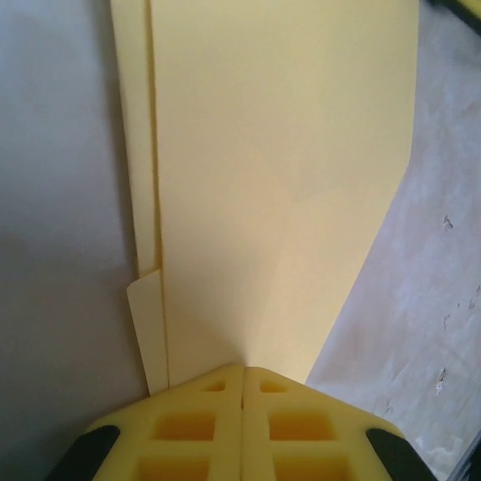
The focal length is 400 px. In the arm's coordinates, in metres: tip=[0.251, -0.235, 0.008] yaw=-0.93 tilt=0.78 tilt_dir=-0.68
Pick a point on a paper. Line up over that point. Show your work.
Paper: at (287, 97)
Going straight down, the gripper lands at: (236, 383)
Offset right in the image ≈ 0.013 m
Offset up in the image ≈ 0.065 m
Image right, in the arm's axes = (cos(yaw), sin(yaw)) = (cos(-0.93), sin(-0.93)) = (0.598, -0.802)
Image up, in the arm's axes = (-sin(yaw), cos(yaw)) = (0.802, 0.598)
Move = offset right × image right + offset up × image up = 0.013 × (0.598, -0.802) + 0.065 × (0.802, 0.598) = (0.060, 0.028) m
Goal = tip + move = (0.251, -0.235) + (0.060, 0.028) = (0.311, -0.207) m
Distance to move = √(0.060² + 0.028²) = 0.066 m
Lined up already (within 0.02 m)? 0.066 ≥ 0.02, so no
